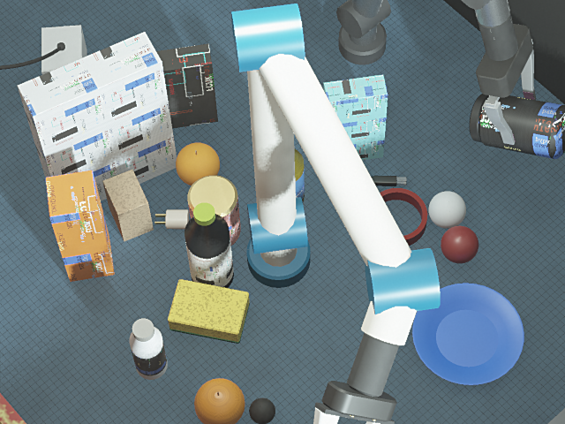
Is the jar at (525,125) at less than 5 metres from the camera? (Y/N) -> Y.
The spot at pixel (128,30) or the spot at pixel (252,409): which one is nearer the camera? -> spot at pixel (252,409)
Depth reading at the plate at (469,335)? In metres, please. Digits only. -> 2.30
Find the real distance, not the image one, between the plate at (469,335) and the jar at (525,125). In metres, please. Digits only. -> 0.32
Distance of the ball at (459,245) from the lens? In metres, please. Digits only. -> 2.32
